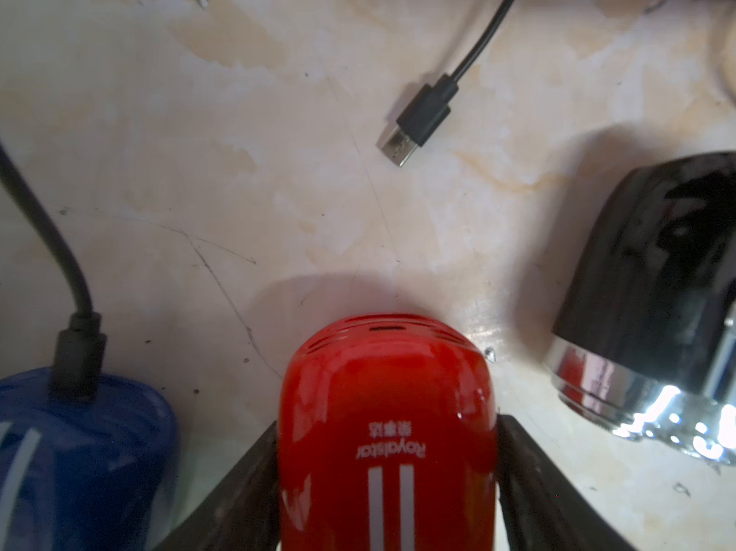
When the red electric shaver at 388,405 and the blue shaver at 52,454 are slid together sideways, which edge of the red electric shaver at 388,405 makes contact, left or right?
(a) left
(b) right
(a)
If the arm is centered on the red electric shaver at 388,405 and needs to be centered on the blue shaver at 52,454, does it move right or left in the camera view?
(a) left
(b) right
(a)
